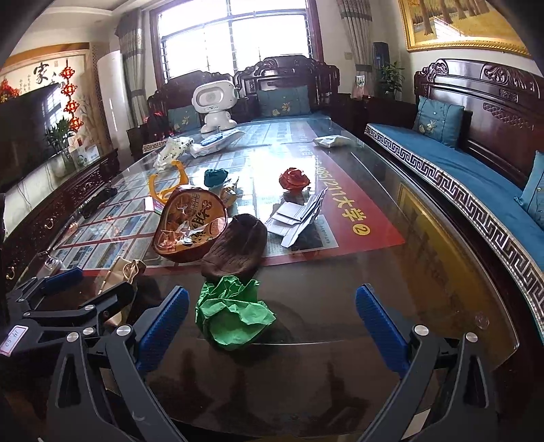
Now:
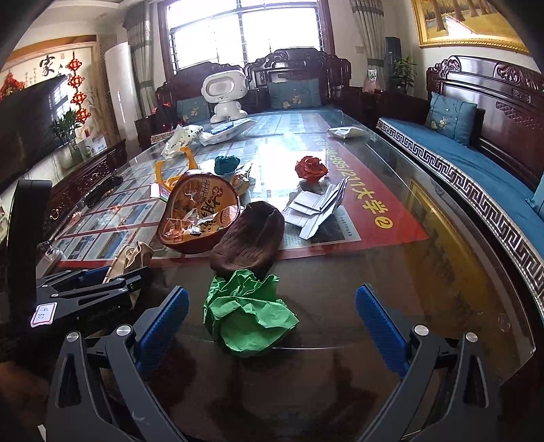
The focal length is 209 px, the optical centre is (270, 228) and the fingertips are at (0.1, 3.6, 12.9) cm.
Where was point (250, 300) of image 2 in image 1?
[234, 301]
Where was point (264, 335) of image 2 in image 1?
[246, 330]
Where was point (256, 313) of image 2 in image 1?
[239, 312]
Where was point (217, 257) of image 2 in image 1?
[207, 265]
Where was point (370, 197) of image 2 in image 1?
[350, 205]
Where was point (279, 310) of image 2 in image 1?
[259, 309]
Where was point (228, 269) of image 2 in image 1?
[217, 275]
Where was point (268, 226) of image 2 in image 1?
[252, 236]
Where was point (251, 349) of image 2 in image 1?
[235, 343]
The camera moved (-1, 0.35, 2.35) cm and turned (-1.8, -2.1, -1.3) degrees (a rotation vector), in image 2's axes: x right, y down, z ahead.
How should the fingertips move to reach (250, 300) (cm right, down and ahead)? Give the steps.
Same point in image 1: (234, 301)
Lens distortion: small
With the camera's turn undone = (234, 301) rotated by (1.8, 2.1, 1.3) degrees = (241, 293)
Shift in x = 241 - 250 = -9 px, too small to triangulate
Estimated depth ≈ 13.6 cm
Right of the camera ≈ -1.4 cm
Down from the camera ≈ 4.9 cm
From the fingertips = (right, down, depth) - fingertips = (-1.4, 4.9, 13.6) - (0.1, 3.6, 12.9) = (-1.5, 1.3, 0.7) cm
Between the fingers? maybe
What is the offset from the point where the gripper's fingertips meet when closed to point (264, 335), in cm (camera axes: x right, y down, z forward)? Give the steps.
Same point in image 1: (246, 330)
Lens distortion: too large to triangulate
Estimated depth ≈ 11.8 cm
Right of the camera ≈ -0.4 cm
Down from the camera ≈ 6.7 cm
From the fingertips = (right, down, depth) - fingertips = (-0.4, 6.7, 11.8) - (0.1, 3.6, 12.9) = (-0.5, 3.1, -1.1) cm
Between the fingers? no
